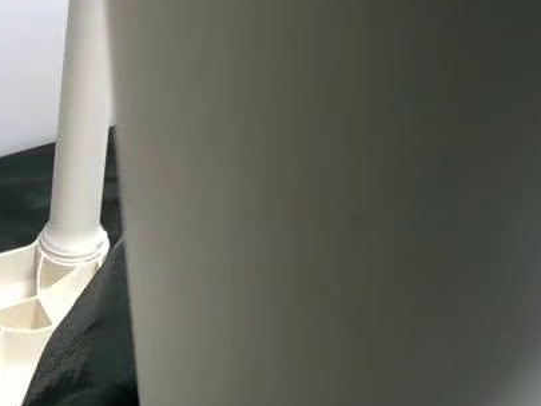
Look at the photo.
What depth does the camera see pixel column 38, row 290 at? Give it in cm. Leave out the unit. 36.6
For this image, is pixel column 494, row 209 less than 10 centimeters away from the camera? Yes
How long would a straight line from pixel column 82, row 370 to pixel column 167, row 282 be? Give it in cm. Leave out the unit. 1.4
